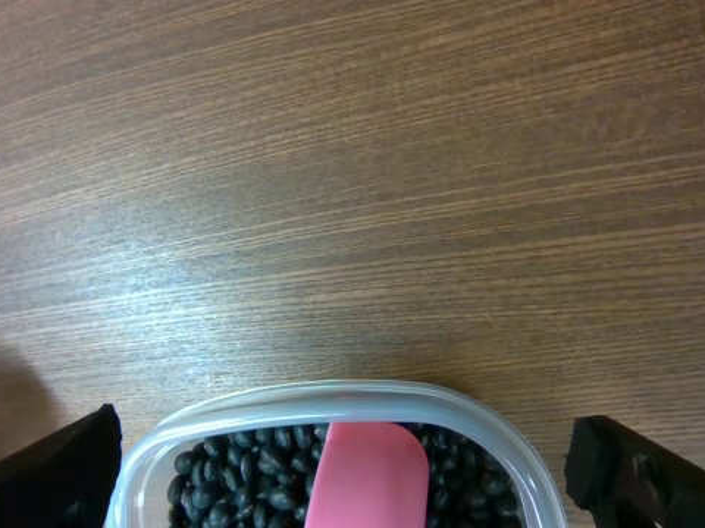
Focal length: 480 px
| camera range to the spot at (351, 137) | 23.4 centimetres |
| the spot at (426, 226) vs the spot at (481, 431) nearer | the spot at (481, 431) |
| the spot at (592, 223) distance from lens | 20.1 centimetres |
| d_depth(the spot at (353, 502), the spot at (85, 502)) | 6.0 centimetres |
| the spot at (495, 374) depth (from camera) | 21.0 centimetres |
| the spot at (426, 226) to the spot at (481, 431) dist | 10.3 centimetres |
